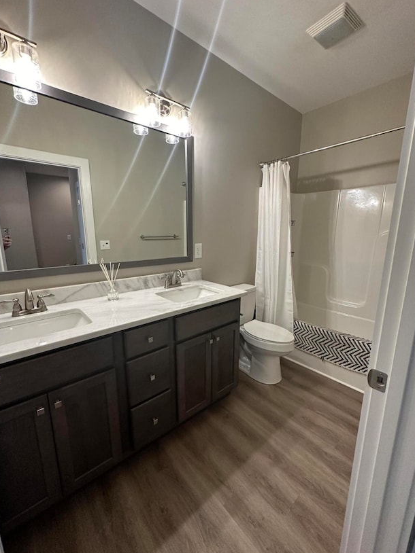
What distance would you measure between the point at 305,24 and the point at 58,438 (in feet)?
9.12

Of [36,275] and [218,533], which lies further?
[36,275]

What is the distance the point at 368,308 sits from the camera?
97.6 inches

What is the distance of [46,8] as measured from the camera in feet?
3.91

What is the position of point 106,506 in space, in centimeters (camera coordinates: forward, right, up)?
(115, -49, -111)

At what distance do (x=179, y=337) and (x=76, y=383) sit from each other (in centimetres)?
55

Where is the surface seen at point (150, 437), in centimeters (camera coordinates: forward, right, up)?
(135, -33, -92)

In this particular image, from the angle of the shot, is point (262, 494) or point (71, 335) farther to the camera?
point (262, 494)

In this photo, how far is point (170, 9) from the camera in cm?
148

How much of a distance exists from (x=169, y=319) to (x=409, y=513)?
3.56 ft

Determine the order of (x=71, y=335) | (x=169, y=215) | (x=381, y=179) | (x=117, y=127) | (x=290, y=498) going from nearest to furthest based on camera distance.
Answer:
1. (x=71, y=335)
2. (x=290, y=498)
3. (x=117, y=127)
4. (x=169, y=215)
5. (x=381, y=179)

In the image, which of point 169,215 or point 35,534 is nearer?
point 35,534

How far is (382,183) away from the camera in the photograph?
233 cm

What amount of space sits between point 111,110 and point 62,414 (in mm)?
1677

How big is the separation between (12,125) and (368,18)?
2259 mm

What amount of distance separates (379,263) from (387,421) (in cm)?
227

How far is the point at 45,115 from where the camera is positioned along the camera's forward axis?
1282mm

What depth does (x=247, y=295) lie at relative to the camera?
225 cm

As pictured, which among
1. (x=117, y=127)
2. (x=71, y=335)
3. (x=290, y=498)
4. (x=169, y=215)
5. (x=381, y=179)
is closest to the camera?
(x=71, y=335)

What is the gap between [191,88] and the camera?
177 cm

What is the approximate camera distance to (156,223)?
1.80 metres

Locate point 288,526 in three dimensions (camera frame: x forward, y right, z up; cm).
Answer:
(108, 37, -114)

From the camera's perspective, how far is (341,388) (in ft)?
6.60
